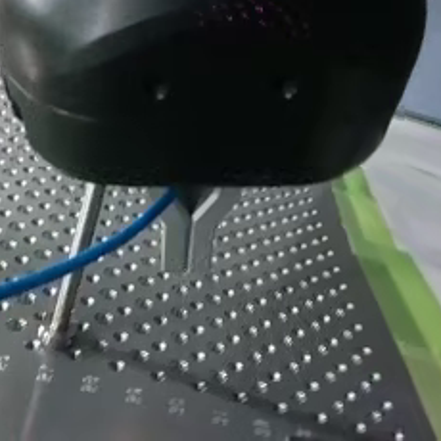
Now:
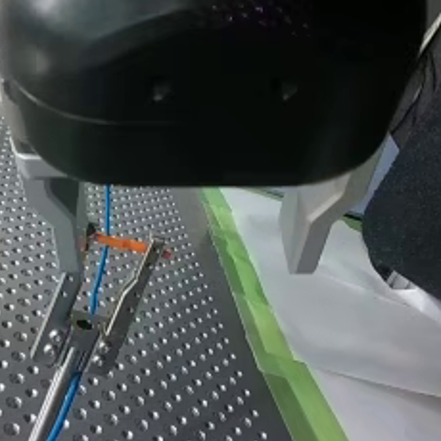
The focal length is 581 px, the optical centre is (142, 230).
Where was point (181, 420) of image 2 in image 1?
[256, 281]
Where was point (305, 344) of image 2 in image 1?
[413, 239]
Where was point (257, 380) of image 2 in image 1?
[350, 261]
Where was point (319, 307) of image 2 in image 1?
[436, 212]
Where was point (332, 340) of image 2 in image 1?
out of view
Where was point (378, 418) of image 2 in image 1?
out of view
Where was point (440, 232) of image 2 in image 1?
out of view
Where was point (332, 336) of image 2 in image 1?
out of view
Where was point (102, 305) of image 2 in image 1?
hidden
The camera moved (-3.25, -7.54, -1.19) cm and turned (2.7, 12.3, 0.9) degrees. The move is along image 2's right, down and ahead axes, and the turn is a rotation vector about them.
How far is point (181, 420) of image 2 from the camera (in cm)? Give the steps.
Same point in image 1: (256, 281)
Lens distortion: small
Without the rotation = (256, 281) rotated by (-2.7, -12.3, -0.9) degrees = (131, 307)
Disparity in y = 307 - 420 = -113 px
Pixels from centre = 307 - 230 = 77 px
Depth = (focal length * move down - pixels from centre * move ahead) / disparity = (581 * (-7.54) - 77 * (-1.19)) / (-113) = (-4380.74 - (-91.63)) / (-113) = -4289.11 / (-113) = 38.0 cm
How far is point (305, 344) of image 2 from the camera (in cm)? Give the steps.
Same point in image 1: (413, 239)
Lens distortion: small
Without the rotation = (413, 239) rotated by (-2.7, -12.3, -0.9) degrees = (274, 262)
Disparity in y = 262 - 344 = -82 px
Pixels from centre = 262 - 230 = 32 px
Depth = (focal length * move down - pixels from centre * move ahead) / disparity = (581 * (-7.54) - 32 * (-1.19)) / (-82) = (-4380.74 - (-38.08)) / (-82) = -4342.66 / (-82) = 53.0 cm
